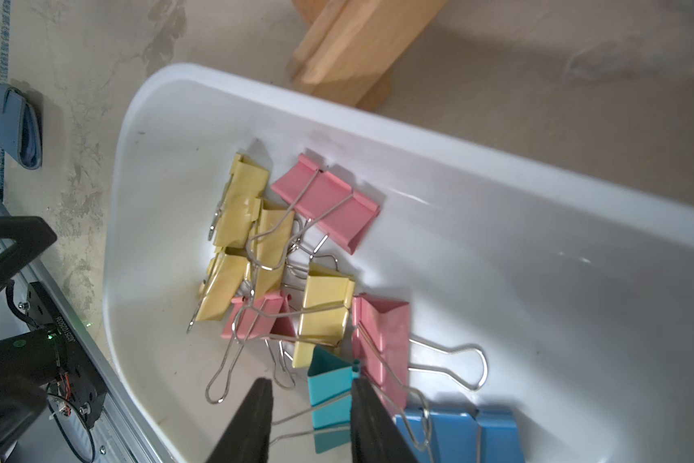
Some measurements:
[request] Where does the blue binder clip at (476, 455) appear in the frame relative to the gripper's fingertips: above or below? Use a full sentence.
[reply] In the frame, the blue binder clip at (476, 455) is below the gripper's fingertips.
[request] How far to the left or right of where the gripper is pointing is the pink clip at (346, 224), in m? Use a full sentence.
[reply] The side-to-side move that centers the gripper on the pink clip at (346, 224) is 0.016 metres right.
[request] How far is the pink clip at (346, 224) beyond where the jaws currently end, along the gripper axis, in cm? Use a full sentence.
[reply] In the gripper's forward direction, the gap from the tips to the pink clip at (346, 224) measures 6.1 centimetres.
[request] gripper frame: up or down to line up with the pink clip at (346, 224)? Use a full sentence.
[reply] For pointing at the pink clip at (346, 224), the required vertical shift in gripper coordinates is up.
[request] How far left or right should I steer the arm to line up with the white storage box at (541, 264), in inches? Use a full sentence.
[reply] The left-right offset of the white storage box at (541, 264) with respect to the end effector is 3.6 inches right.
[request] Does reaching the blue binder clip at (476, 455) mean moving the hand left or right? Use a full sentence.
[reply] To line up with the blue binder clip at (476, 455), the gripper must shift right.
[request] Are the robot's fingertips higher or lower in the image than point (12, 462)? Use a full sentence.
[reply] The robot's fingertips are higher in the image.
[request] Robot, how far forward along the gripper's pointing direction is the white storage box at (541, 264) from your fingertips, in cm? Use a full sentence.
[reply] The along-axis distance from the fingertips to the white storage box at (541, 264) works out to 3.3 centimetres.
